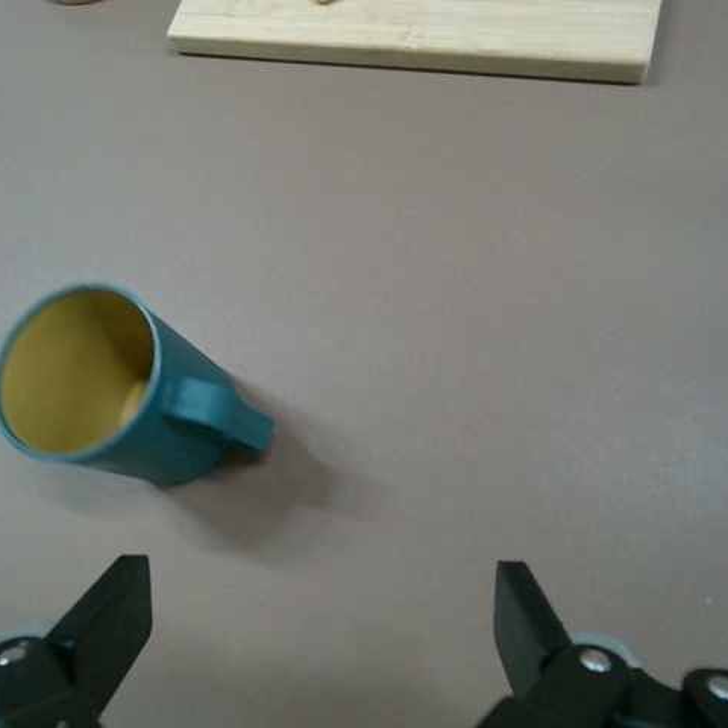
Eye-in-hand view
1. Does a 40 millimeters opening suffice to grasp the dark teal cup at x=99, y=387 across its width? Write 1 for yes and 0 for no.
0
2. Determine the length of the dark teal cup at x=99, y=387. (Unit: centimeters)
11.5 centimeters.
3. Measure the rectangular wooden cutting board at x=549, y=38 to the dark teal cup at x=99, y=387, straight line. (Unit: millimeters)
334 millimeters.
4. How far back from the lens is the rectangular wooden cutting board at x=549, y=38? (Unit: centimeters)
35.5 centimeters.
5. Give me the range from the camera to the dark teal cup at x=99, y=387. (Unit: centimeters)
31.4 centimeters.
